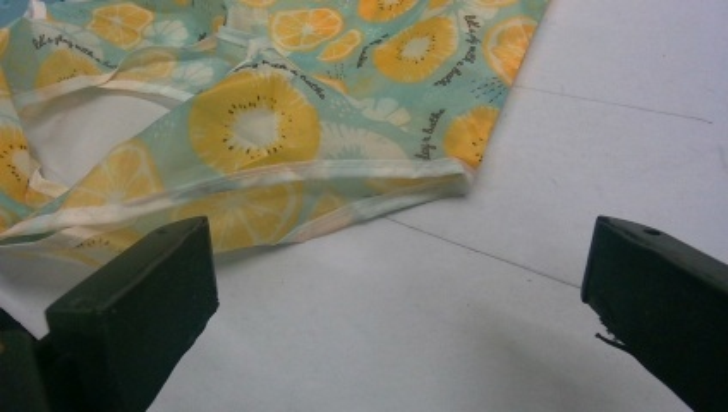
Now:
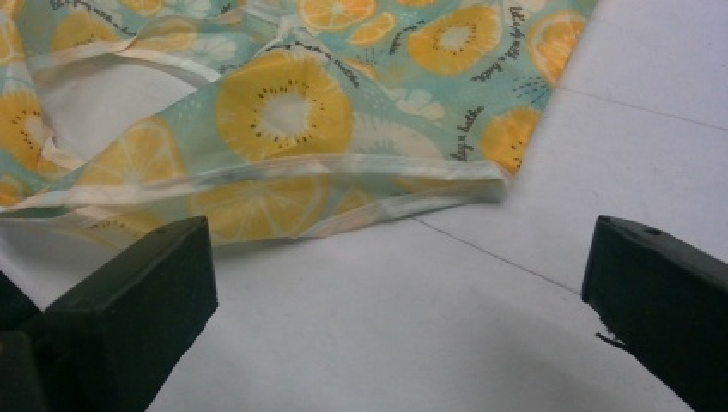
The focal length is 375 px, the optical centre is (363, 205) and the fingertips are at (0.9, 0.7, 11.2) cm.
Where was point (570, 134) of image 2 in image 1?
[528, 128]
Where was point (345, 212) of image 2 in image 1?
[320, 216]
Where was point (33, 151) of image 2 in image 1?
[21, 182]
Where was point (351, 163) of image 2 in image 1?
[320, 169]
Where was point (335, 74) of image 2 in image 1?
[301, 88]
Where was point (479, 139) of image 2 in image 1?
[442, 139]
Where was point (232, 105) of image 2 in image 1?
[204, 122]
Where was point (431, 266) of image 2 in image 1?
[405, 261]
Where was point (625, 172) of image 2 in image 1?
[581, 159]
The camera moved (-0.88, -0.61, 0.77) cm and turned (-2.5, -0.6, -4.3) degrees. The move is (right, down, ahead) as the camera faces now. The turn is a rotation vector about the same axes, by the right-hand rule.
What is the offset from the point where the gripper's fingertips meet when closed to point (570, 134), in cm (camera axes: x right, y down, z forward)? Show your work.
In image 1: (528, 128)
Lens distortion: small
Corrected for the turn = (528, 128) rotated by (2.5, 0.6, 4.3) degrees = (540, 123)
Disparity in x = 540 − 570 = -30 px
Pixels from centre = 540 − 363 = 177 px
Depth = (focal length × move right − pixels from centre × move ahead) ÷ disparity = (375 × (-0.88) − 177 × 0.77) ÷ (-30) = (-330 − 136.29) ÷ (-30) = -466.29 ÷ (-30) = 15.5 cm
Right of the camera ≈ 8.7 cm
Down from the camera ≈ -3.0 cm
Offset = (right, down, depth) − fingertips = (8.7, -3.0, 15.5) − (0.9, 0.7, 11.2) = (7.8, -3.7, 4.3) cm
Between the fingers? no
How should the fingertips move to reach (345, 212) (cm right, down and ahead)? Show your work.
In image 1: (320, 216)
Lens distortion: small
Corrected for the turn = (320, 216) rotated by (2.5, 0.6, 4.3) degrees = (324, 197)
Disparity in x = 324 − 345 = -21 px
Pixels from centre = 324 − 363 = -39 px
Depth = (focal length × move right − pixels from centre × move ahead) ÷ disparity = (375 × (-0.88) − (-39) × 0.77) ÷ (-21) = (-330 − (-30.03)) ÷ (-21) = -299.97 ÷ (-21) = 14.3 cm
Right of the camera = (x − centre x) × depth ÷ focal length = (345 − 363) × 14.3 ÷ 375 = -0.7 cm
Down from the camera = (y − centre y) × depth ÷ focal length = (212 − 205) × 14.3 ÷ 375 = 0.3 cm
Offset = (right, down, depth) − fingertips = (-0.7, 0.3, 14.3) − (0.9, 0.7, 11.2) = (-1.6, -0.4, 3.1) cm
Between the fingers? no
